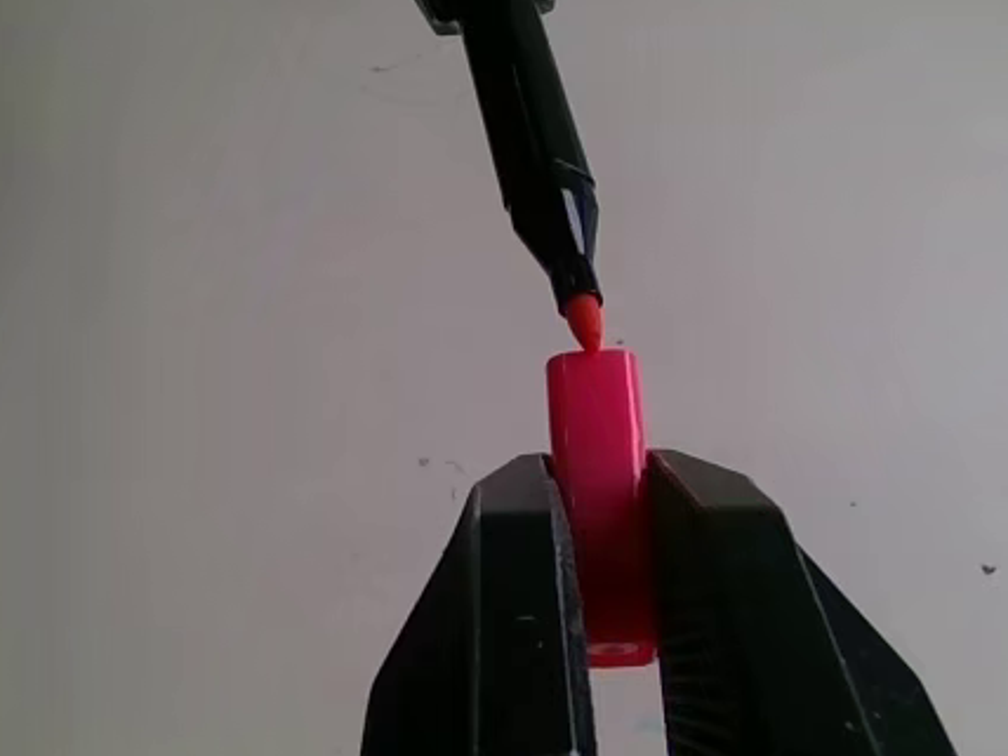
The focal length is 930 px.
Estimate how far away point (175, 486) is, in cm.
19.8
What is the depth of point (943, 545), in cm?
21.1
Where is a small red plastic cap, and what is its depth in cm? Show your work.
Location: (592, 387)
Endpoints: (591, 351), (614, 666)
Size in pixels = sqrt((614 - 591)^2 + (666 - 351)^2) = 316 px
True size ≈ 3.3 cm
Distance = focal length * true size / size in pixels = 930 * 3.3 / 316 = 9.7 cm
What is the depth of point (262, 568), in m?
0.191
